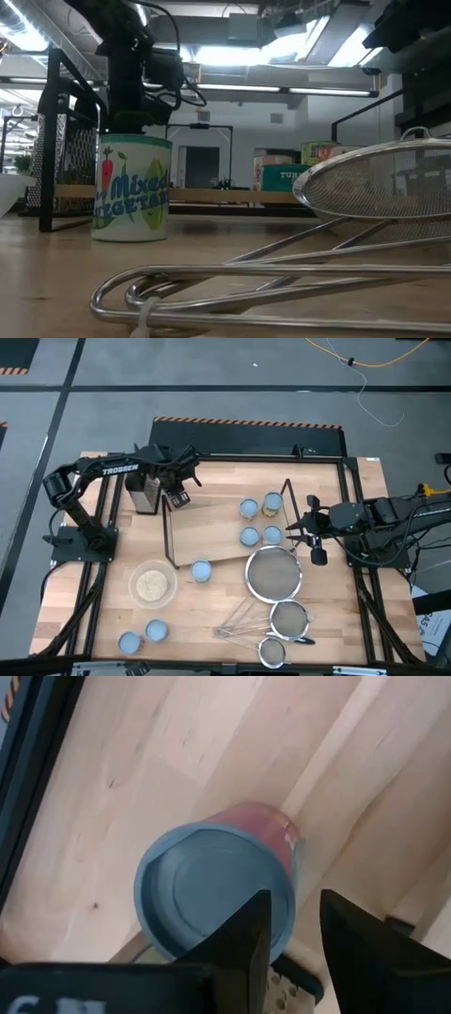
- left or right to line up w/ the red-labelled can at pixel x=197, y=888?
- Left.
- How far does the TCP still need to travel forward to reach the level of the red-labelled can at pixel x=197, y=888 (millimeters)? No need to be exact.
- 9 millimeters.
